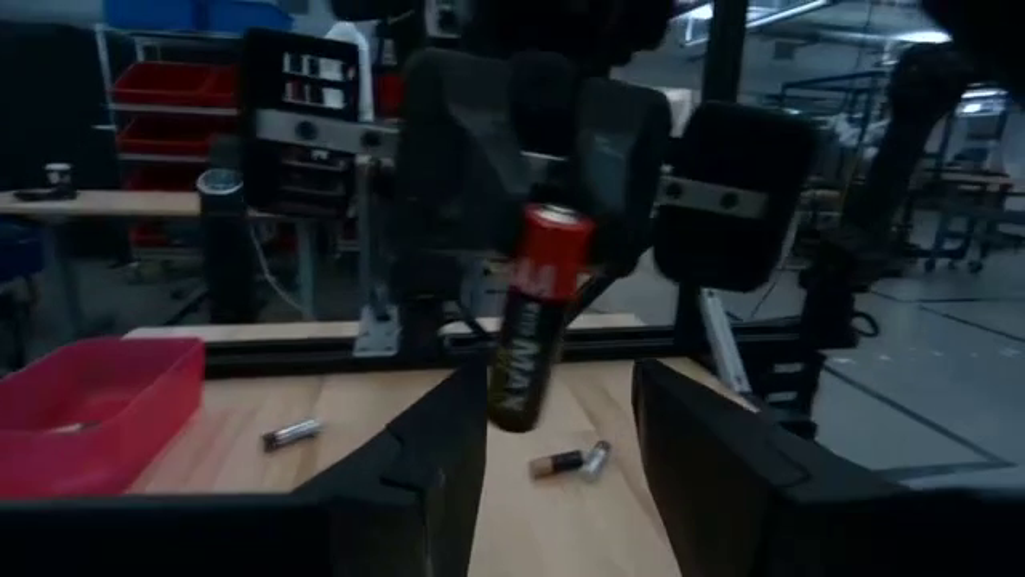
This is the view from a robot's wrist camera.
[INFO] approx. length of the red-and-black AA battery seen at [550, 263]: 0.05 m
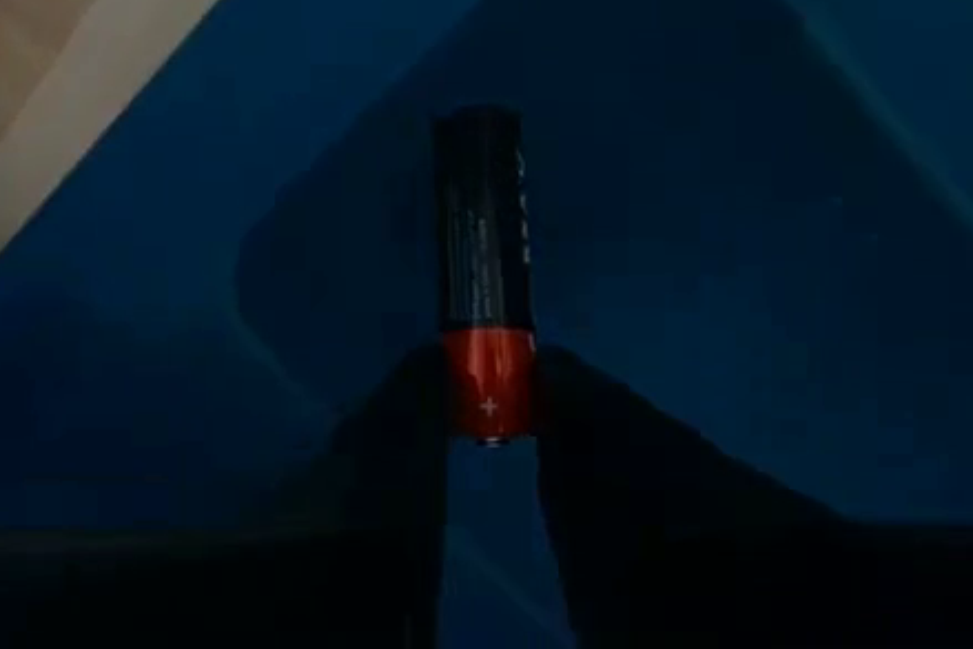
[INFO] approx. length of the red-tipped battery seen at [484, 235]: 0.05 m
